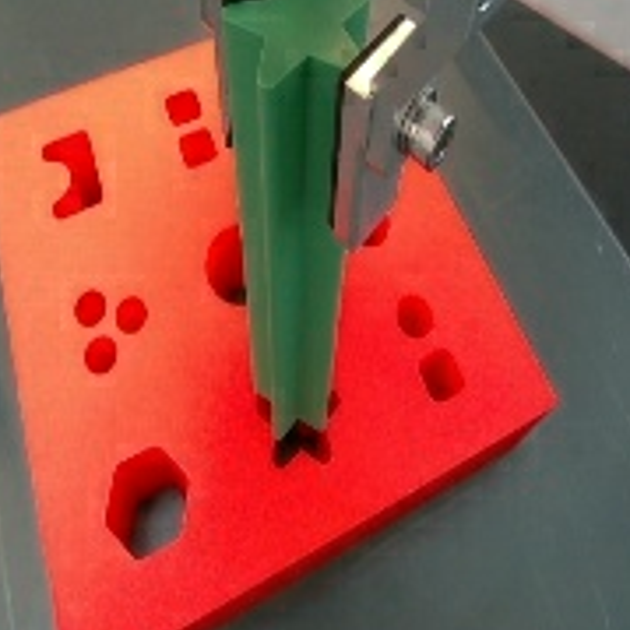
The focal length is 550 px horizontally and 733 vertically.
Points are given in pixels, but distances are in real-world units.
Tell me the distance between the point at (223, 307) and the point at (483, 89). 0.249 m.
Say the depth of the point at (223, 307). 0.264 m.
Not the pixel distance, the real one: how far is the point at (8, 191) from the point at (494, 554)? 0.287 m.
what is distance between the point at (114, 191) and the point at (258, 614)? 0.175 m.
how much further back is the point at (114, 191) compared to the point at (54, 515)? 0.059 m.
